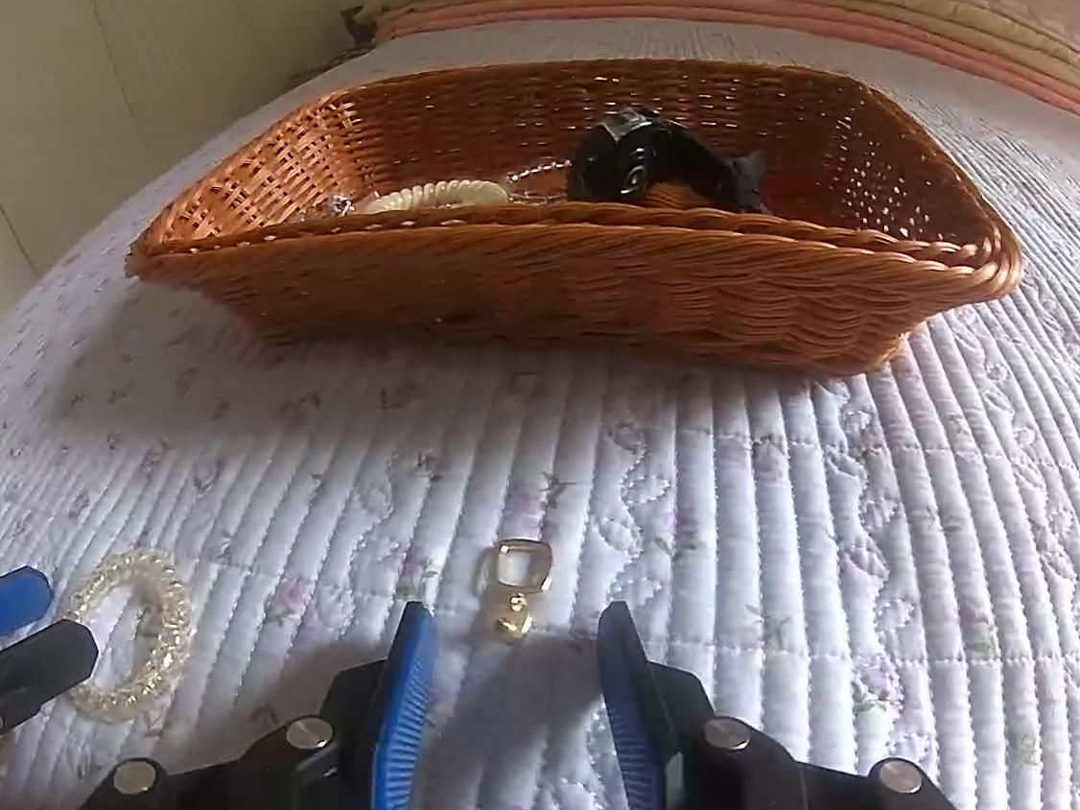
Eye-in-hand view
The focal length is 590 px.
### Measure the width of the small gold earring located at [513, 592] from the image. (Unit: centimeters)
1.5

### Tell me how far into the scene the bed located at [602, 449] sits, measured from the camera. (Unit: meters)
0.161

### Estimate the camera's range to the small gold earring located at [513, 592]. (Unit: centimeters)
13.7

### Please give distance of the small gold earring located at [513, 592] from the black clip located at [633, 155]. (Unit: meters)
0.145

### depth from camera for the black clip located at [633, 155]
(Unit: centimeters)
17.4

